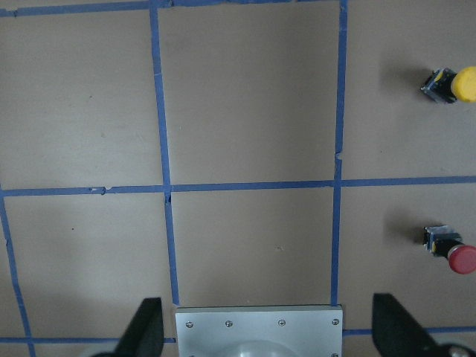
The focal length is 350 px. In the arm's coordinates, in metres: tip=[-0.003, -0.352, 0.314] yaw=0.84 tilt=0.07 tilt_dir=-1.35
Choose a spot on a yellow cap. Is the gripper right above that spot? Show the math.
Yellow cap: pixel (463, 85)
Going straight down, the gripper lands at: (257, 180)
Error right in the image ≈ 0.224 m
Error up in the image ≈ 0.115 m
Image right, in the arm's axes = (cos(yaw), sin(yaw)) = (cos(0.84), sin(0.84)) = (0.667, 0.745)
Image up, in the arm's axes = (-sin(yaw), cos(yaw)) = (-0.745, 0.667)
Move = error right * image right + error up * image up = 0.224 * (0.667, 0.745) + 0.115 * (-0.745, 0.667) = (0.064, 0.244) m
Target = tip + move = (-0.003, -0.352) + (0.064, 0.244) = (0.061, -0.108) m
Distance to move = sqrt(0.064^2 + 0.244^2) = 0.252 m
Lined up (within 0.02 m)? 0.252 >= 0.02, so no
